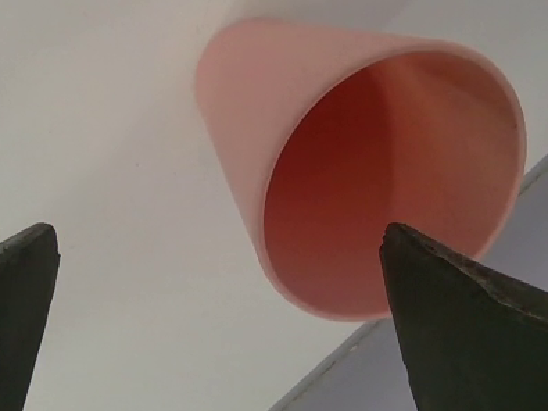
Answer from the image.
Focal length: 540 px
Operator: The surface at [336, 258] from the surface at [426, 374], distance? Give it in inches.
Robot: 3.0 inches
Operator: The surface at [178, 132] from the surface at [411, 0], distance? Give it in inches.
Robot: 5.4 inches
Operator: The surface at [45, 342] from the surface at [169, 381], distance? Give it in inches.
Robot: 3.2 inches
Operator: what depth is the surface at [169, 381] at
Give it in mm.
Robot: 334 millimeters
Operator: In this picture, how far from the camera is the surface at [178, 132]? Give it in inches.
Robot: 10.3 inches
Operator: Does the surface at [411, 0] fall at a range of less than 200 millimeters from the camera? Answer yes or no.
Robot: no
